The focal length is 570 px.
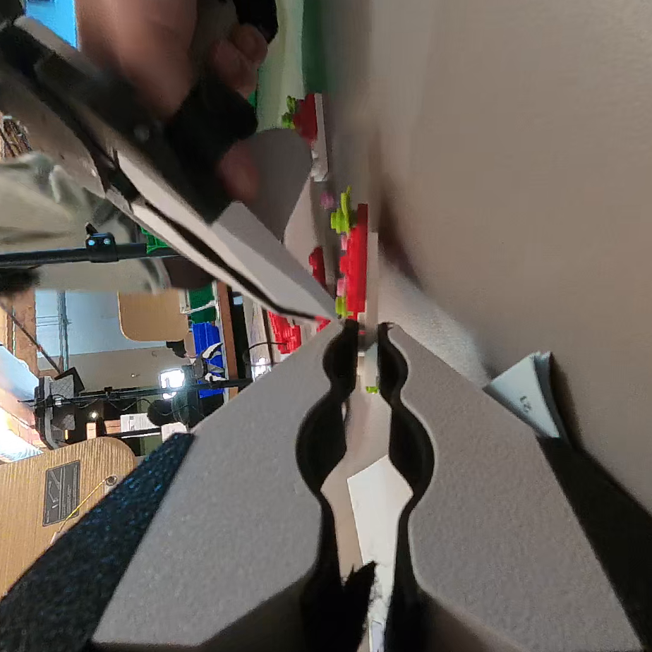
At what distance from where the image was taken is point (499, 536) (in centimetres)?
7.3

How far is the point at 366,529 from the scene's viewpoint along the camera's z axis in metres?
0.23

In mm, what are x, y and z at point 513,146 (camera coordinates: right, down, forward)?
(35, -32, 108)

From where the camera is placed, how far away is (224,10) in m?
0.25

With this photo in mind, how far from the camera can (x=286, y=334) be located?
372mm

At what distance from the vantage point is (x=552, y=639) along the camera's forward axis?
0.06 m

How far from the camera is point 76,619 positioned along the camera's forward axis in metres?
0.07

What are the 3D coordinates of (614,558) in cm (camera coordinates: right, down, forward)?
(3.8, 3.1, 6.9)

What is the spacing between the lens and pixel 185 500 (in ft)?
0.27

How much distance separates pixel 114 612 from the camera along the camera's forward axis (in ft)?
0.21

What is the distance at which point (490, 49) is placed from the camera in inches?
4.53
